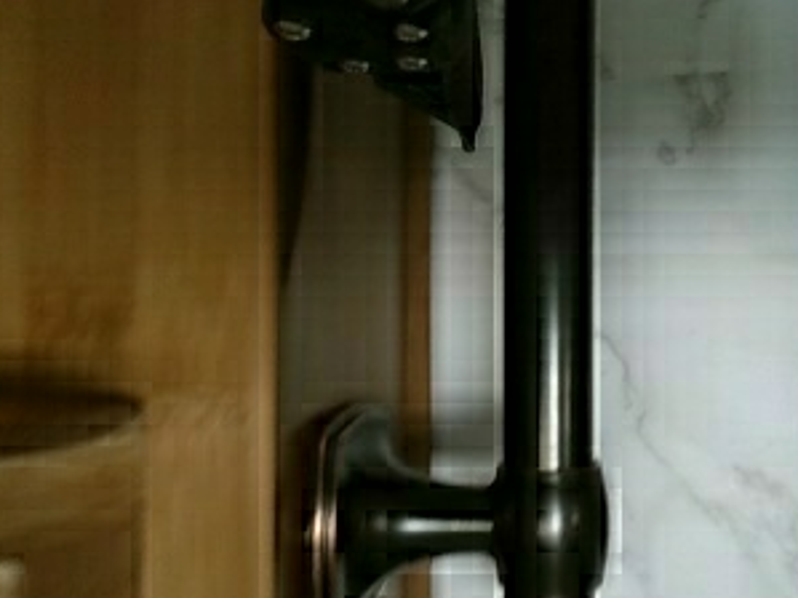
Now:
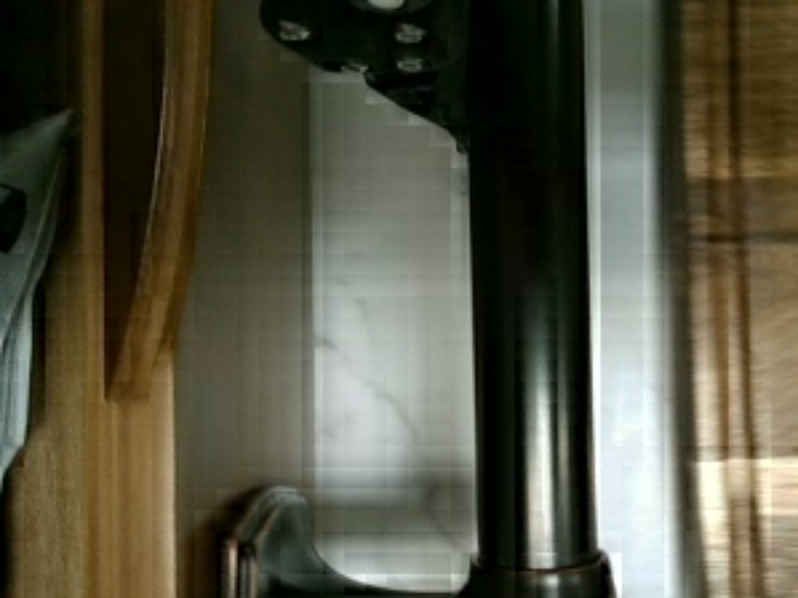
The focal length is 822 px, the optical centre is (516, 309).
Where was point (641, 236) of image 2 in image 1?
out of view
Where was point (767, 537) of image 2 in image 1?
out of view
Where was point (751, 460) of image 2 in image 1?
out of view
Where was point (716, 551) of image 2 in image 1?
out of view
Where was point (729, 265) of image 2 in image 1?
out of view
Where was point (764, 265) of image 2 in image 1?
out of view
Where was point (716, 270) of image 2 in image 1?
out of view
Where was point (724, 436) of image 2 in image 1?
out of view
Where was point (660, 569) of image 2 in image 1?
out of view
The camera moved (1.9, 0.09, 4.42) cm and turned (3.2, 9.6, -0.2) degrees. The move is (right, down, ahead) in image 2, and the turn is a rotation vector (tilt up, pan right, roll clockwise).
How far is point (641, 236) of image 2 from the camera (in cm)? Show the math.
Match in image 1: out of view, so can't triangulate
Depth ≈ 22.8 cm
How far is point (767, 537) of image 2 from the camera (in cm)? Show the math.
Match in image 1: out of view, so can't triangulate
Depth ≈ 21.1 cm
